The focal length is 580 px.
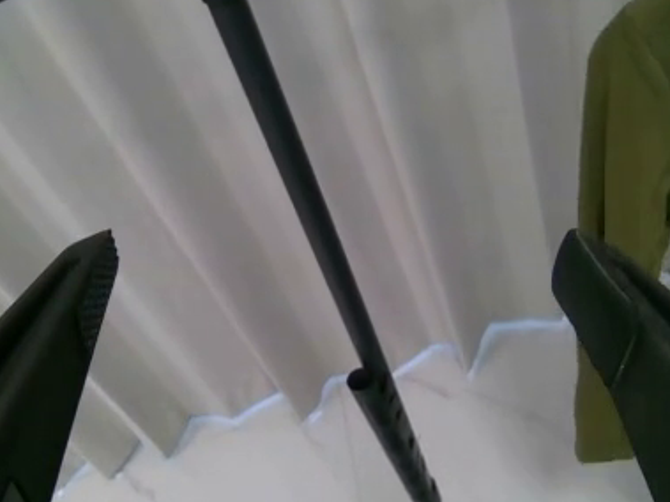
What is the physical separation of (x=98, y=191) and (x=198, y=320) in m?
0.358

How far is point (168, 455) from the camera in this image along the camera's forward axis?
4.469 ft

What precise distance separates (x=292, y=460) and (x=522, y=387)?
0.535 metres

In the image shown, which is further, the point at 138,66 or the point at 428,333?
the point at 428,333

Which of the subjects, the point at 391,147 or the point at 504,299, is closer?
the point at 391,147

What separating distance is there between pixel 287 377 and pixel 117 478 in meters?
0.528

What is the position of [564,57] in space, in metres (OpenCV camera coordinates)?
(0.390, -0.330, 1.014)

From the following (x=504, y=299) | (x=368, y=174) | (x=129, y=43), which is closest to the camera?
(x=129, y=43)

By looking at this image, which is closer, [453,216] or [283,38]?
[283,38]

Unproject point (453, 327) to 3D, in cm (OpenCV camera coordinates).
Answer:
(25.9, 17.1, 128.3)

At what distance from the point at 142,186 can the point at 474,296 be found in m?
0.752

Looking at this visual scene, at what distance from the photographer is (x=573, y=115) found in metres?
1.080

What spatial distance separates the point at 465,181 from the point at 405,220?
0.136 m

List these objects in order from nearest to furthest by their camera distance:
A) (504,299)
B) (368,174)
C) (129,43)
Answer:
1. (129,43)
2. (368,174)
3. (504,299)

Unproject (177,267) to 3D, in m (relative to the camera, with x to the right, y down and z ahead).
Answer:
(-0.313, 0.034, 1.114)

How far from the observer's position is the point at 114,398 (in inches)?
47.78

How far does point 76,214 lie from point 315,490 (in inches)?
29.55

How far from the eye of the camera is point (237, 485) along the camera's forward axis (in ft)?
4.173

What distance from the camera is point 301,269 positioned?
1.211 m

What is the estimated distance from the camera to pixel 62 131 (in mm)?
919

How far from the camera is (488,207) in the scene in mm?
1178

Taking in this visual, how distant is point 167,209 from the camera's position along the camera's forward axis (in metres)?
1.015

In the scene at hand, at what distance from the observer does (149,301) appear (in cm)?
114.4
